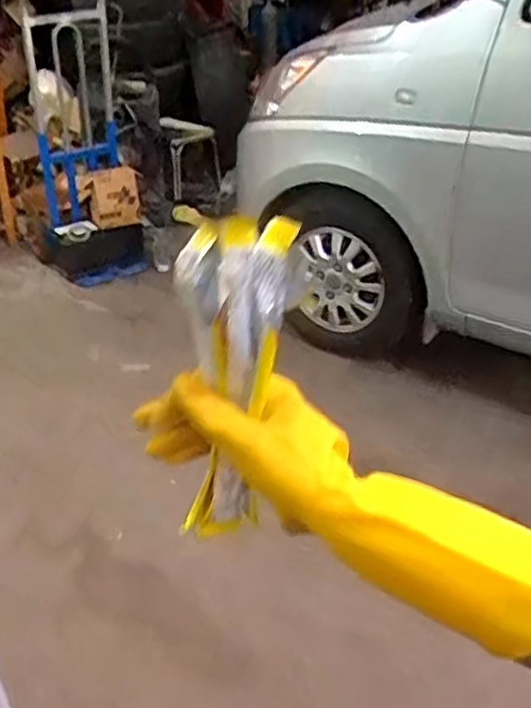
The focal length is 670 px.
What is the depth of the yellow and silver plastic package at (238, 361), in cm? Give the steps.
Edges: (238, 215), (238, 526)
Physical size ≈ 18.3 cm
Size in pixels = 526 - 215 = 311 px
Depth = focal length · physical size / size in pixels = 670 · 18.3 / 311 = 39.4 cm
